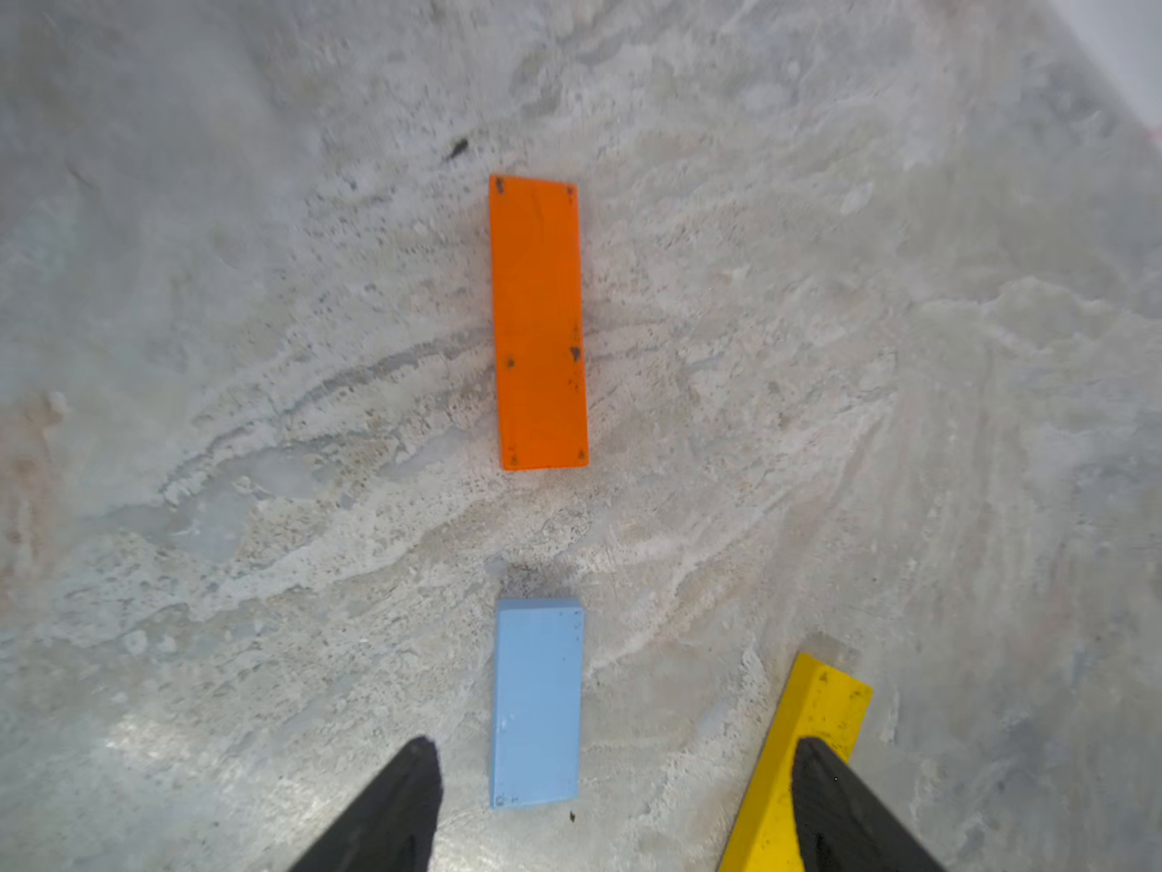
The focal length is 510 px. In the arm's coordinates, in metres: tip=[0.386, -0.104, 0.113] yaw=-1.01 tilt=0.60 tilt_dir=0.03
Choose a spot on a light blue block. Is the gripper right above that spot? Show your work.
Light blue block: at (538, 702)
Spot straight below the gripper: (542, 642)
Gap right in the image ~ -0.001 m
Gap up in the image ~ -0.018 m
Image right, in the arm's axes = (cos(yaw), sin(yaw)) = (cos(-1.01), sin(-1.01)) = (0.532, -0.847)
Image up, in the arm's axes = (-sin(yaw), cos(yaw)) = (0.847, 0.532)
Move = gap right * image right + gap up * image up = -0.001 * (0.532, -0.847) + (-0.018) * (0.847, 0.532) = (-0.016, -0.009) m
New position = tip + move = (0.386, -0.104) + (-0.016, -0.009) = (0.370, -0.113) m
Length of the move = sqrt((-0.016)**2 + (-0.009)**2) = 0.018 m
Lined up (within 0.02 m)? 0.018 < 0.02, so yes
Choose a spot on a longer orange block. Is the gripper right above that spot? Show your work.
Longer orange block: at (538, 322)
Spot straight below the gripper: (542, 642)
Gap right in the image ~ -0.001 m
Gap up in the image ~ 0.098 m
Image right, in the arm's axes = (cos(yaw), sin(yaw)) = (cos(-1.01), sin(-1.01)) = (0.532, -0.847)
Image up, in the arm's axes = (-sin(yaw), cos(yaw)) = (0.847, 0.532)
Move = gap right * image right + gap up * image up = -0.001 * (0.532, -0.847) + 0.098 * (0.847, 0.532) = (0.082, 0.053) m
New position = tip + move = (0.386, -0.104) + (0.082, 0.053) = (0.468, -0.051) m
Length of the move = sqrt(0.082**2 + 0.053**2) = 0.098 m
Lined up (within 0.02 m)? 0.098 >= 0.02, so no
